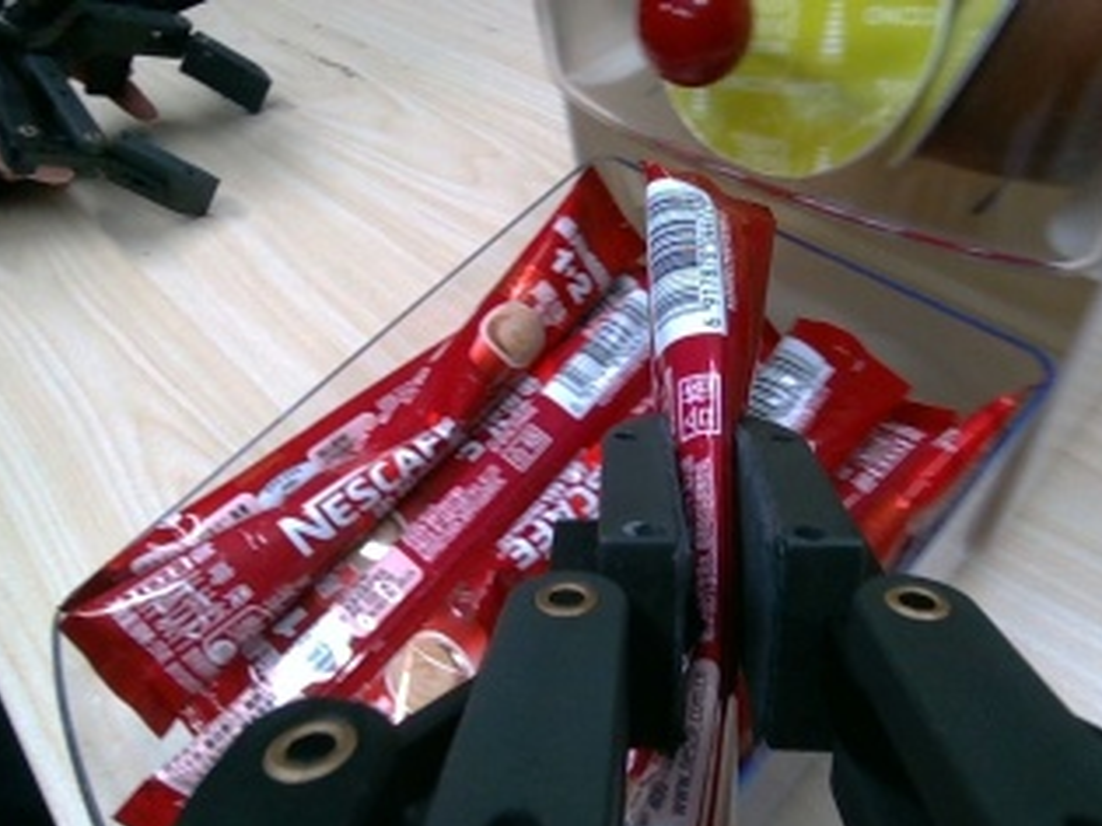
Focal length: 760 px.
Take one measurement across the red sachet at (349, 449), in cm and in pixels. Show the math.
True size: about 14.4 cm
Edge pixels: (103, 675), (614, 207)
Size in pixels = sqrt((614 - 103)^2 + (675 - 207)^2) = 693 px
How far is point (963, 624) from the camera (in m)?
0.064
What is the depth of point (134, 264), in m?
0.330
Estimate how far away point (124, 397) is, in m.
0.276
